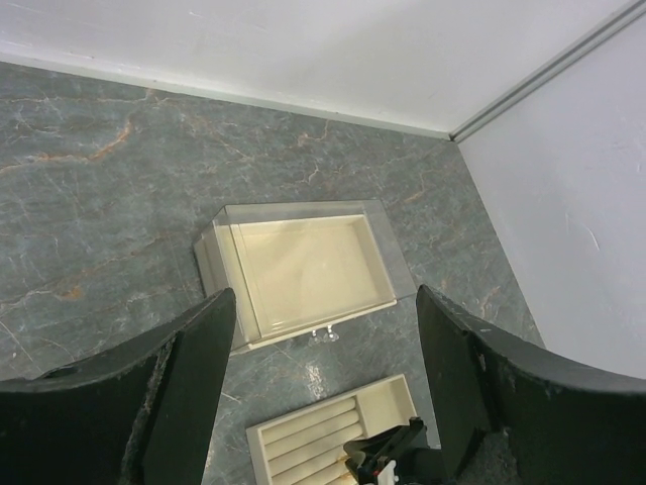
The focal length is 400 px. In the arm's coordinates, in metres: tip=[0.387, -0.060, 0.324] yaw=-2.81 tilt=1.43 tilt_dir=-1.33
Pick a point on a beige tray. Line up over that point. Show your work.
Beige tray: pixel (297, 447)
Going straight down, the gripper lands at: (148, 402)
Gap right in the image ≈ 0.162 m
Gap up in the image ≈ -0.034 m
Image right, in the arm's axes = (cos(yaw), sin(yaw)) = (cos(-2.81), sin(-2.81)) = (-0.946, -0.326)
Image up, in the arm's axes = (-sin(yaw), cos(yaw)) = (0.326, -0.946)
Move = gap right * image right + gap up * image up = 0.162 * (-0.946, -0.326) + (-0.034) * (0.326, -0.946) = (-0.164, -0.021) m
Target = tip + move = (0.387, -0.060) + (-0.164, -0.021) = (0.223, -0.081) m
Distance to move = sqrt((-0.164)^2 + (-0.021)^2) = 0.165 m
Lined up to begin with (within 0.02 m)? 0.165 >= 0.02, so no
